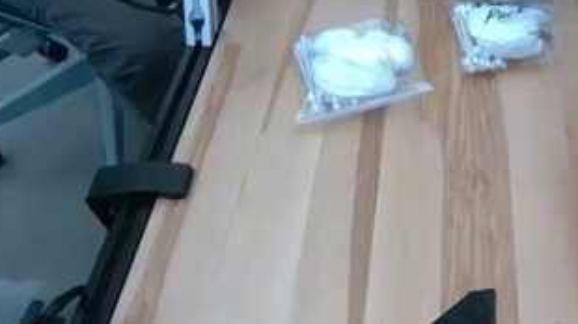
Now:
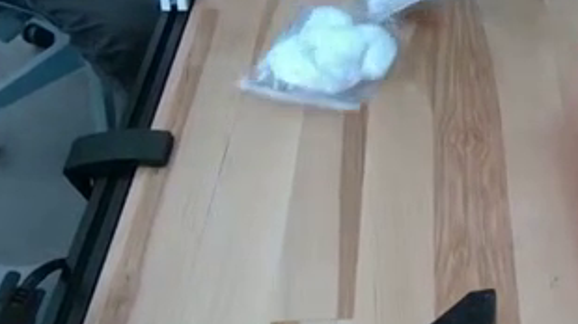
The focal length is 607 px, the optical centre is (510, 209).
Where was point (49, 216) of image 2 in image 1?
[51, 228]
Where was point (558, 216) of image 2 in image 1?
[561, 263]
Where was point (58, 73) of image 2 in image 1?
[70, 87]
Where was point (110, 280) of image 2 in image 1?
[127, 308]
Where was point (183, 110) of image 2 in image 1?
[203, 144]
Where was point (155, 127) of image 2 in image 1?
[176, 160]
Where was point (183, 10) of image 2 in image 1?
[207, 45]
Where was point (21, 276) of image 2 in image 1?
[44, 304]
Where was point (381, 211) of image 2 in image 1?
[390, 251]
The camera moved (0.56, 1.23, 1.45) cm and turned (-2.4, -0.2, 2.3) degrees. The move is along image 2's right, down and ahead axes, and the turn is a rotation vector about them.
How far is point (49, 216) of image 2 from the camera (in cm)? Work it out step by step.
In image 1: (51, 228)
Lens distortion: too large to triangulate
Depth ≈ 131.2 cm
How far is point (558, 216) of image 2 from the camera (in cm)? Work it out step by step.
In image 1: (561, 263)
Lens distortion: small
Corrected for the turn = (561, 263) rotated by (2.4, 0.2, -2.3) degrees = (565, 235)
Disparity in y = 235 - 216 = 19 px
Pixels from centre = 235 - 209 = 26 px
Depth = (focal length * move down - pixels from centre * move ahead) / disparity = (607 * 1.23 - 26 * 1.45) / 19 = (746.61 - 37.7) / 19 = 708.91 / 19 = 37.3 cm
